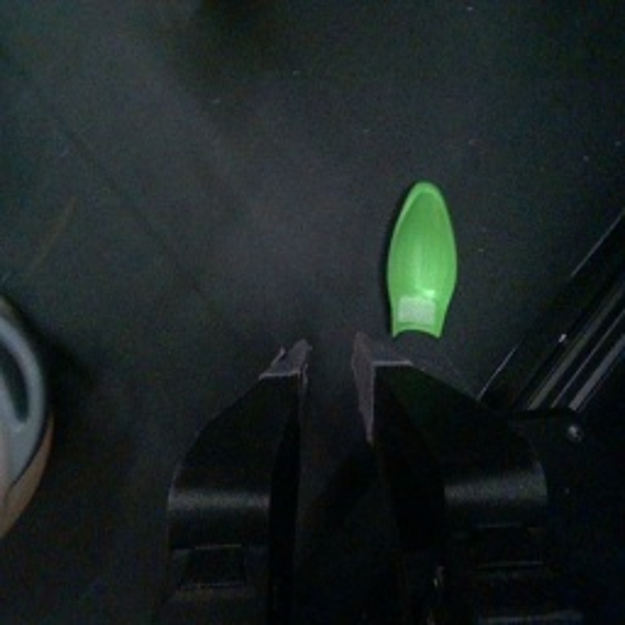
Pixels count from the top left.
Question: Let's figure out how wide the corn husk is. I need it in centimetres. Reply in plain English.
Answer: Just about 3.4 centimetres.

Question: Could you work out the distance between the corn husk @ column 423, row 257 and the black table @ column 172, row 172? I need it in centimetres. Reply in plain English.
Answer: Straight line: 12.2 centimetres.

